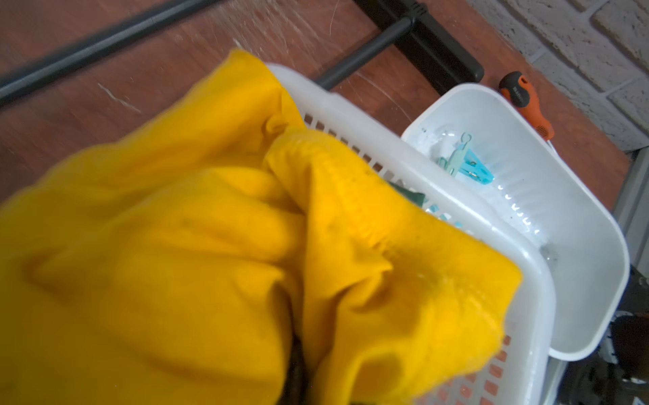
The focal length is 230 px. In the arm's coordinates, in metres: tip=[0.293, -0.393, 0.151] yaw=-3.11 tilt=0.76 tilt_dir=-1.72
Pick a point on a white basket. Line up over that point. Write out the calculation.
White basket: at (508, 383)
Where the gripper would land: (297, 302)
Error right in the image ≈ 0.126 m
Error up in the image ≈ -0.038 m
Image right, in the arm's axes = (cos(yaw), sin(yaw)) = (cos(-3.11), sin(-3.11)) = (-1.000, -0.032)
Image up, in the arm's axes = (-sin(yaw), cos(yaw)) = (0.032, -1.000)
Move = error right × image right + error up × image up = 0.126 × (-1.000, -0.032) + (-0.038) × (0.032, -1.000) = (-0.127, 0.034) m
New position = tip + move = (0.293, -0.393) + (-0.127, 0.034) = (0.166, -0.359) m
Distance to move = √((-0.127)² + 0.034²) = 0.131 m
Lined up already (within 0.02 m)? 0.131 ≥ 0.02, so no
